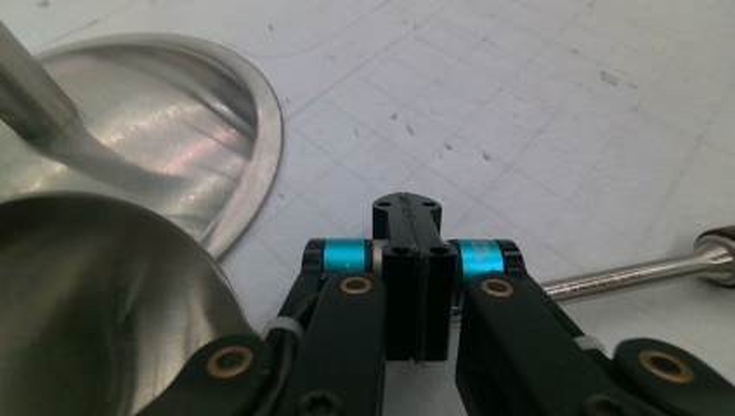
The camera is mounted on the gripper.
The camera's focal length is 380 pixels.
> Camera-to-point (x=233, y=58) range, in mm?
168mm
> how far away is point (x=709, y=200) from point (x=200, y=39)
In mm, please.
218mm
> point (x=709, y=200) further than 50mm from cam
Yes
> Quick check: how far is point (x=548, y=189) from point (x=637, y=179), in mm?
33mm
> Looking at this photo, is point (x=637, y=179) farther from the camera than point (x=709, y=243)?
Yes
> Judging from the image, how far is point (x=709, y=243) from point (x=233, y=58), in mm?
186mm
